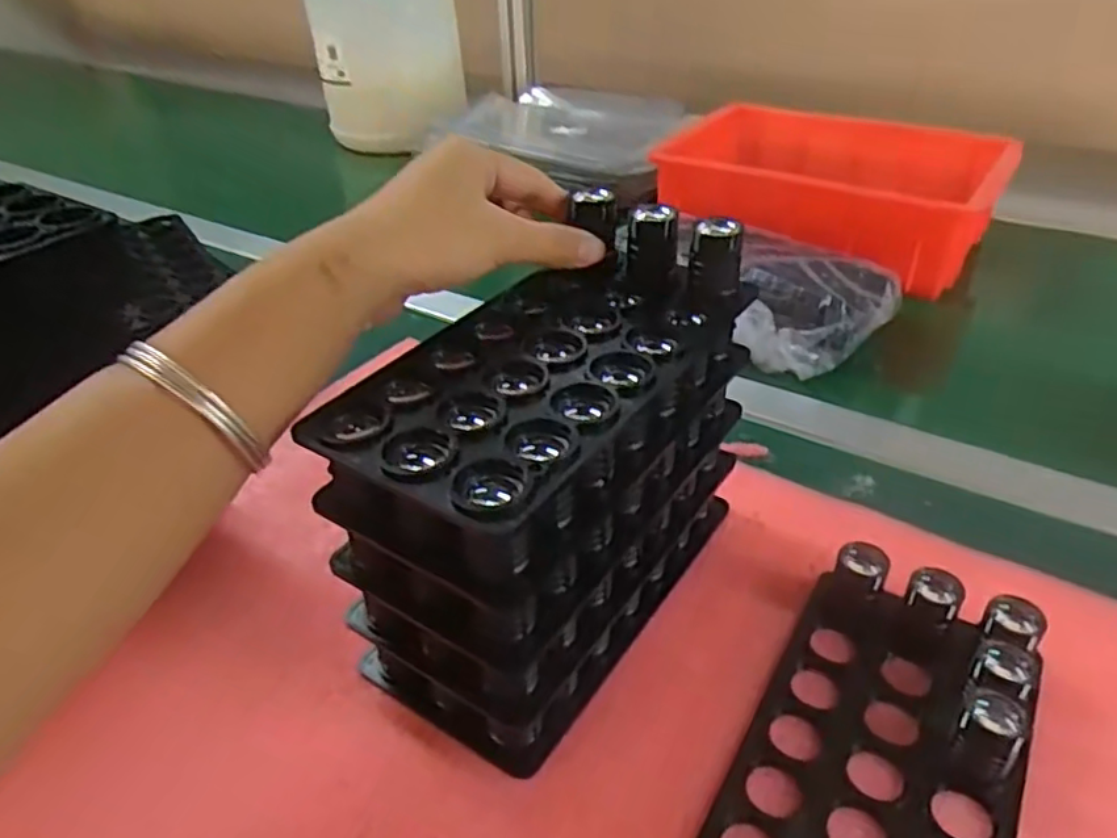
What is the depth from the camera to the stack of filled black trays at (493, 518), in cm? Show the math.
Edge pixels: (725, 219), (378, 688)
Actual size across the view ≈ 26.0 cm
Size in the image = sqrt((725 - 378)^2 + (688 - 219)^2) = 583 px
Focal length ≈ 780 px
Depth = focal length * actual size / size in the image = 780 * 26.0 / 583 = 34.8 cm
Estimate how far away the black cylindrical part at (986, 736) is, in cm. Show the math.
Edge pixels: (1005, 695), (976, 779)
Actual size across the view ≈ 3.5 cm
Size in the image = sqrt((1005 - 976)^2 + (779 - 695)^2) = 89 px
Depth = focal length * actual size / size in the image = 780 * 3.5 / 89 = 30.7 cm
